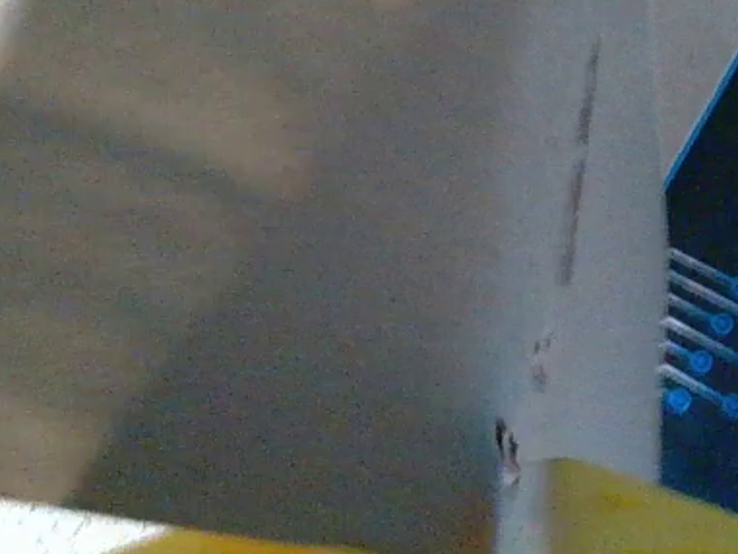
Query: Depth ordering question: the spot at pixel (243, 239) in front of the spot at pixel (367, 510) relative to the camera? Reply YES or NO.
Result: NO
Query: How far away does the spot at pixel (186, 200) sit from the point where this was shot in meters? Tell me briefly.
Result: It's about 0.136 m away.
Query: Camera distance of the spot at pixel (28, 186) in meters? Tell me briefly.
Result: The camera is 0.124 m from the spot at pixel (28, 186).
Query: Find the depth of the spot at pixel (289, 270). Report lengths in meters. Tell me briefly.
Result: 0.153 m or so.
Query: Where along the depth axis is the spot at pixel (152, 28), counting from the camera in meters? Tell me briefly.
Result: Estimated at 0.124 m.
